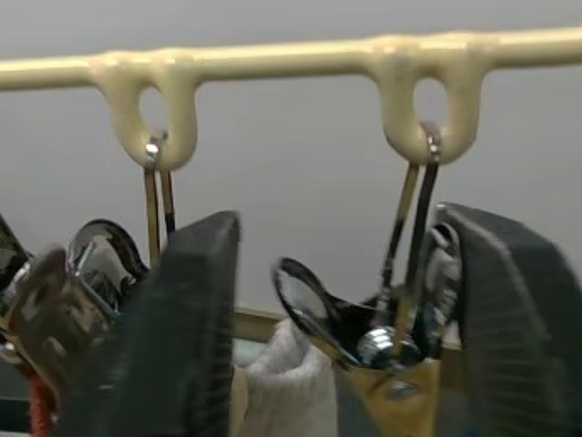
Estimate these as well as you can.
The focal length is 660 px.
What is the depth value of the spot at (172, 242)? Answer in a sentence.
From the viewpoint of this photo, the spot at (172, 242) is 8.7 centimetres away.
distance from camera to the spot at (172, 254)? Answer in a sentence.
Along the camera's viewing axis, the spot at (172, 254) is 8.3 centimetres out.
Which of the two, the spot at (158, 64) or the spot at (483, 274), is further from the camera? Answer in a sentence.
Checking the spot at (158, 64) against the spot at (483, 274), the farther from the camera turns out to be the spot at (158, 64).
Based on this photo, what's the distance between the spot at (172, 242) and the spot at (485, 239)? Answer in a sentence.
The spot at (172, 242) and the spot at (485, 239) are 4.1 centimetres apart.
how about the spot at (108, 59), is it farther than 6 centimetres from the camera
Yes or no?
yes
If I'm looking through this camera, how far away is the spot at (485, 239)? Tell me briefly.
The depth of the spot at (485, 239) is 8.7 centimetres.
